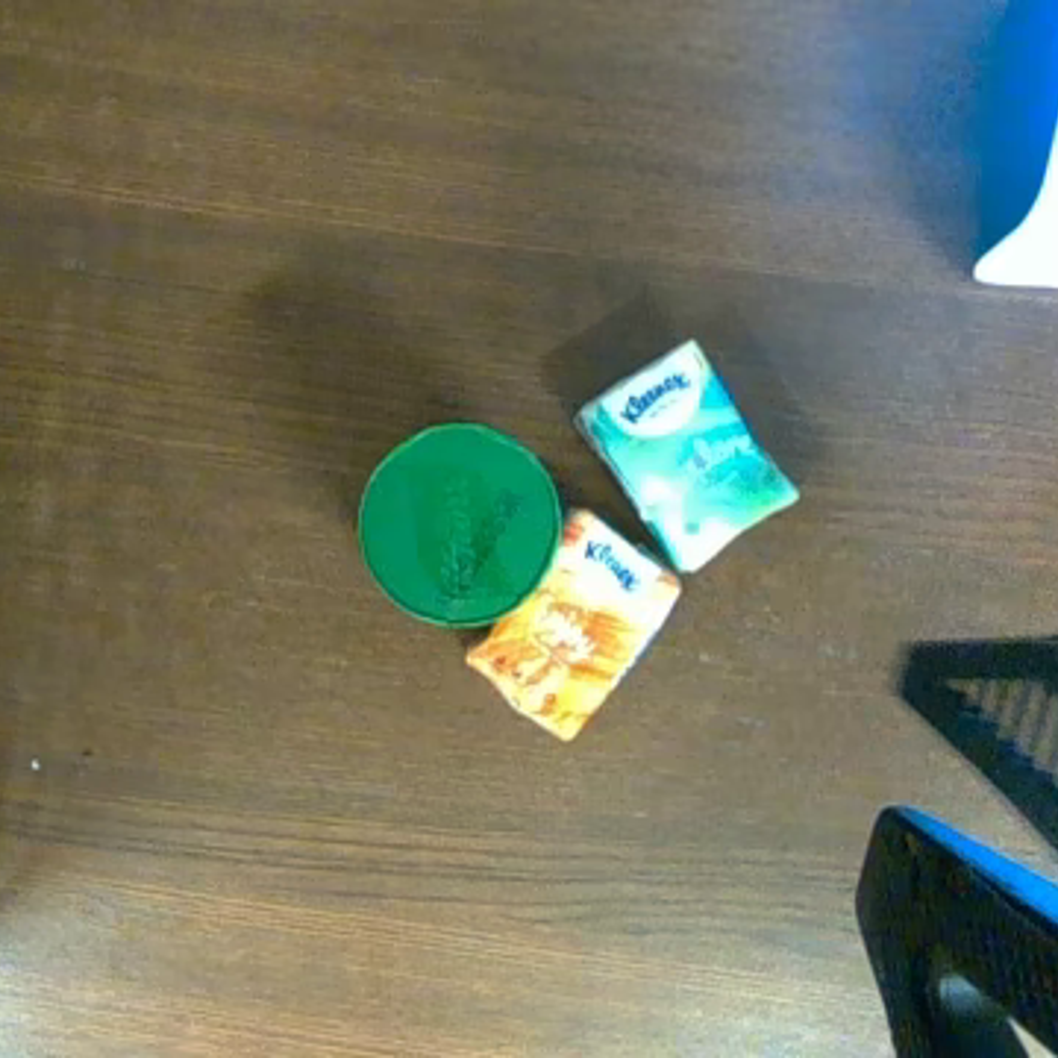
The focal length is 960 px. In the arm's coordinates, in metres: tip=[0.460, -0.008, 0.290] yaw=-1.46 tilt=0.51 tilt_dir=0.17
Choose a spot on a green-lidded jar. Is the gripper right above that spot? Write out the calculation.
Green-lidded jar: at (462, 515)
Where the gripper would land: (415, 649)
Gap right in the image ≈ 0.016 m
Gap up in the image ≈ 0.050 m
Image right, in the arm's axes = (cos(yaw), sin(yaw)) = (cos(-1.46), sin(-1.46)) = (0.111, -0.994)
Image up, in the arm's axes = (-sin(yaw), cos(yaw)) = (0.994, 0.111)
Move = gap right · image right + gap up · image up = 0.016 · (0.111, -0.994) + 0.050 · (0.994, 0.111) = (0.051, -0.010) m
New position = tip + move = (0.460, -0.008) + (0.051, -0.010) = (0.511, -0.018) m
Distance to move = √(0.051² + (-0.010)²) = 0.052 m
Lined up (within 0.02 m)? 0.052 ≥ 0.02, so no
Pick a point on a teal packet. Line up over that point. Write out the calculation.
Teal packet: at (665, 427)
Where the gripper would land: (415, 649)
Gap right in the image ≈ 0.093 m
Gap up in the image ≈ 0.088 m
Image right, in the arm's axes = (cos(yaw), sin(yaw)) = (cos(-1.46), sin(-1.46)) = (0.111, -0.994)
Image up, in the arm's axes = (-sin(yaw), cos(yaw)) = (0.994, 0.111)
Move = gap right · image right + gap up · image up = 0.093 · (0.111, -0.994) + 0.088 · (0.994, 0.111) = (0.098, -0.083) m
New position = tip + move = (0.460, -0.008) + (0.098, -0.083) = (0.558, -0.091) m
Distance to move = √(0.098² + (-0.083)²) = 0.128 m
Lined up to begin with (within 0.02 m)? 0.128 ≥ 0.02, so no
